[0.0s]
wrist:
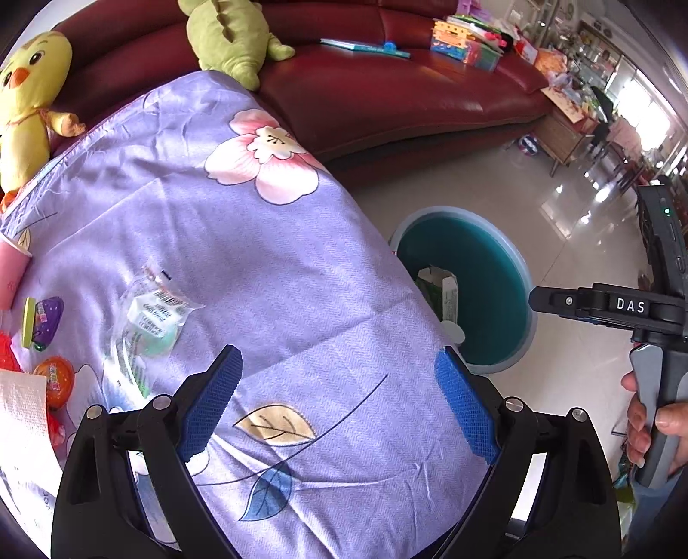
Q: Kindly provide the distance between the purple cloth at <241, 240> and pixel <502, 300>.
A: About 0.379 m.
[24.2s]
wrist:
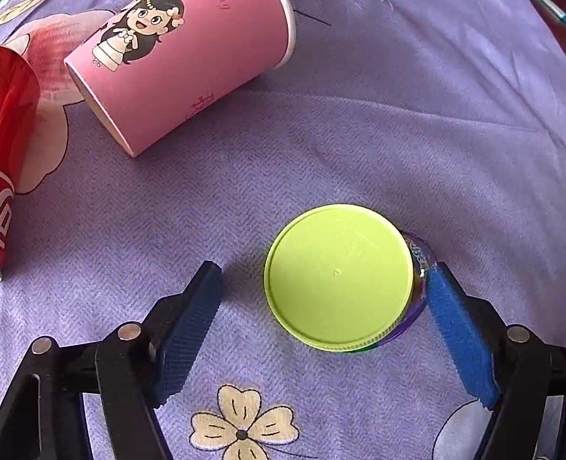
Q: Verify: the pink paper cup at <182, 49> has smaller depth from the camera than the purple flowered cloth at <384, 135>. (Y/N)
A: Y.
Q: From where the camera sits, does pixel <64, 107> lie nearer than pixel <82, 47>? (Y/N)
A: N.
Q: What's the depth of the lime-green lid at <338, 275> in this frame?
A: About 0.116 m.
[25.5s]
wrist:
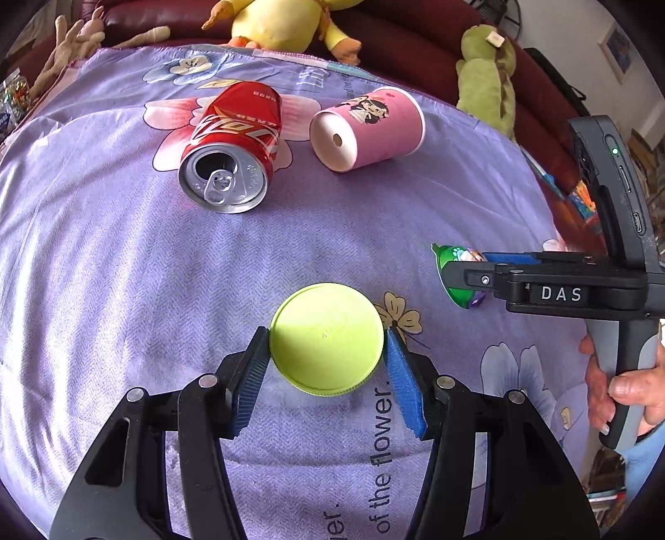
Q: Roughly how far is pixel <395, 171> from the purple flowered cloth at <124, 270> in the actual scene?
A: About 0.238 m.
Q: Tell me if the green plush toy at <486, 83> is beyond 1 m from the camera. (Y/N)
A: N.
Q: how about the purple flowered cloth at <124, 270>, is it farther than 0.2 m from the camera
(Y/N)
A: N.
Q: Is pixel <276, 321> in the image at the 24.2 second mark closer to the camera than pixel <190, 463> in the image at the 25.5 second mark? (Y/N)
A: N.
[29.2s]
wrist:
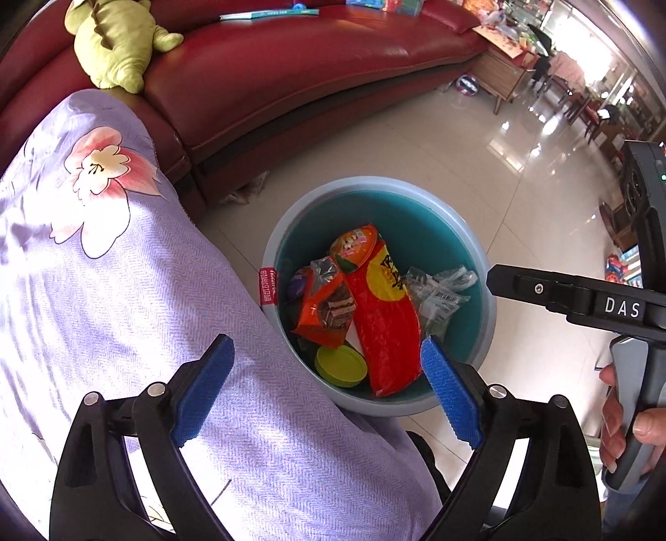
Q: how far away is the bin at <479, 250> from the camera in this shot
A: About 0.241 m.
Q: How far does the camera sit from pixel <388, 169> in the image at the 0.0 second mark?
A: About 0.735 m.
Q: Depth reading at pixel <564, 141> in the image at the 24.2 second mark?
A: About 0.211 m.
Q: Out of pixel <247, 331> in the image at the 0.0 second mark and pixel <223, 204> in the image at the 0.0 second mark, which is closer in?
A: Pixel <247, 331> in the image at the 0.0 second mark.
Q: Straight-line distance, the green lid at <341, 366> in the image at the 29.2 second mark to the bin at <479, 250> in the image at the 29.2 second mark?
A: About 0.191 m.
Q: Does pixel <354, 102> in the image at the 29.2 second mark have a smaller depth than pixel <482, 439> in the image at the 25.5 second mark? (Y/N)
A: N.
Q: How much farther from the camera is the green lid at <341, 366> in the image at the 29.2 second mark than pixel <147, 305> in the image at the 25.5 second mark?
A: 0.128 m.
